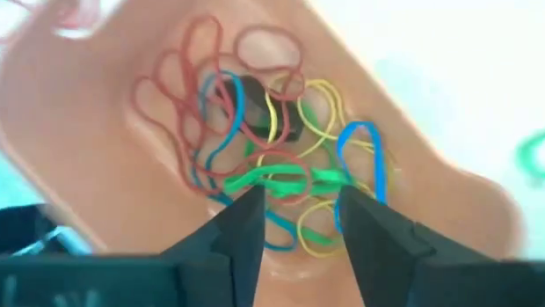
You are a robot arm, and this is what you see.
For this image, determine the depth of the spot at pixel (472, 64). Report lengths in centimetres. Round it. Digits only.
17
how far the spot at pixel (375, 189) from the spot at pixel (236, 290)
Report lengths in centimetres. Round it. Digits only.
13
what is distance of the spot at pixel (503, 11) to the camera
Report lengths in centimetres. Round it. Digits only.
16
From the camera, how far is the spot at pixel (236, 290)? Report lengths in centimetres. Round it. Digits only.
7
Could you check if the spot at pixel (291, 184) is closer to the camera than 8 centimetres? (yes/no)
No
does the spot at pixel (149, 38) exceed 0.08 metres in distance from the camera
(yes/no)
Yes
